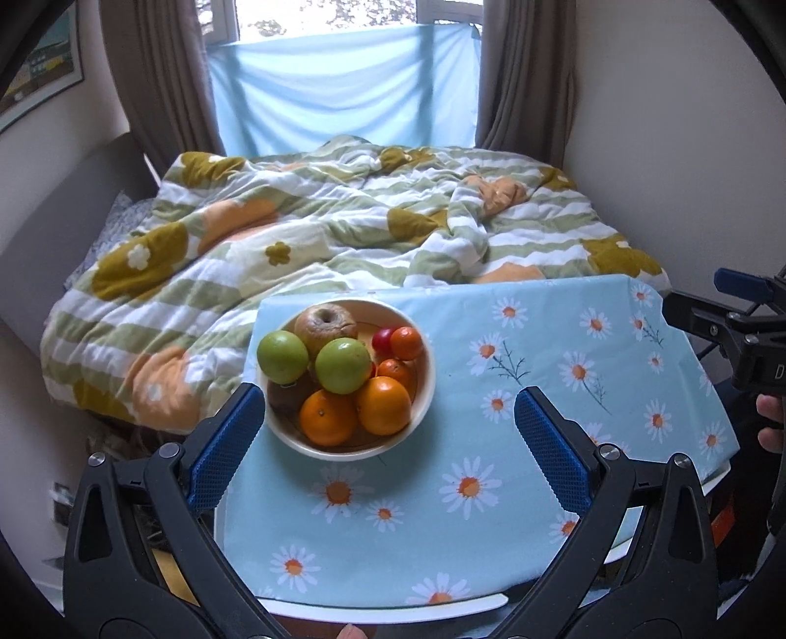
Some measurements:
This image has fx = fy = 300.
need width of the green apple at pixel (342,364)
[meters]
0.052 meters.
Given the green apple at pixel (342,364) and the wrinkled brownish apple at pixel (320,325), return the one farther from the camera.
The wrinkled brownish apple.
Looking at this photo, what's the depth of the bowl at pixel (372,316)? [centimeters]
38.0 centimeters.
